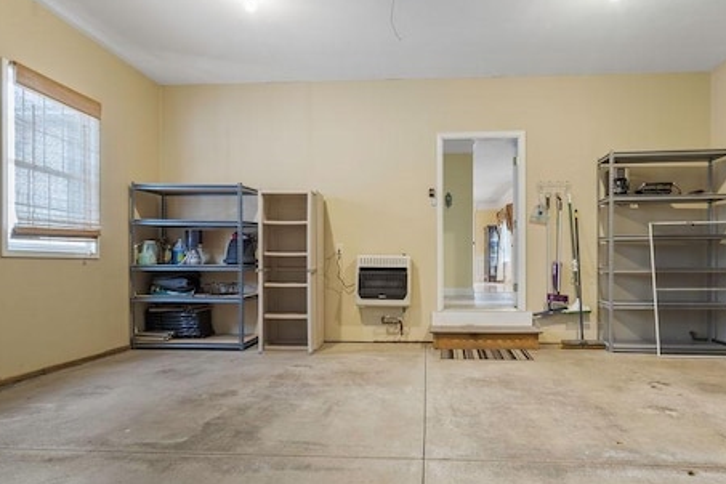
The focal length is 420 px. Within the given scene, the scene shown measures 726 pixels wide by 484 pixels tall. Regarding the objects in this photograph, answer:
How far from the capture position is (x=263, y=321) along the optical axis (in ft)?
14.6

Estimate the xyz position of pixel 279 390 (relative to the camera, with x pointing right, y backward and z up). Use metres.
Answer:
(-0.57, -2.97, -1.05)

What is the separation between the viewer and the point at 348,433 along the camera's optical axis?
2.12 metres

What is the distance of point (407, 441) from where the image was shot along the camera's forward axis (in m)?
2.00

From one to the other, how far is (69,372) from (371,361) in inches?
97.3

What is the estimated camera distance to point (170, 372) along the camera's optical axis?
3535mm

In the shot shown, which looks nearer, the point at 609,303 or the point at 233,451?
the point at 233,451

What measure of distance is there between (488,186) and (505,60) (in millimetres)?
6692

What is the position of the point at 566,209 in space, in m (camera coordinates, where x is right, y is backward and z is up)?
(2.27, -4.51, 0.35)

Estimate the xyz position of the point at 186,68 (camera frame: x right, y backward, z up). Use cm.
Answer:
(-183, -480, 182)

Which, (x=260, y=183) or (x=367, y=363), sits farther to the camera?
(x=260, y=183)

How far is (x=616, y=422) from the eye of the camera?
2.15m

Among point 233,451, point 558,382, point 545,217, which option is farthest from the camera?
point 545,217

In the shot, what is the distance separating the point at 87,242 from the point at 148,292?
0.92 meters

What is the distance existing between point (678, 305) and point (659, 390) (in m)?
1.56

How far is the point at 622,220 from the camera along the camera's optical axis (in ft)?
14.3

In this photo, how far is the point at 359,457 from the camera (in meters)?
1.84

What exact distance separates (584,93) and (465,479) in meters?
4.43

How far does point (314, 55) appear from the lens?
4.38 metres

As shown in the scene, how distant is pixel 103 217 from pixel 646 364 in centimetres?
521

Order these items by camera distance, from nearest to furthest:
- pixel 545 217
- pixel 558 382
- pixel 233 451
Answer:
pixel 233 451
pixel 558 382
pixel 545 217

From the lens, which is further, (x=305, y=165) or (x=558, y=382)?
(x=305, y=165)

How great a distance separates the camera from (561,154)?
4566 mm
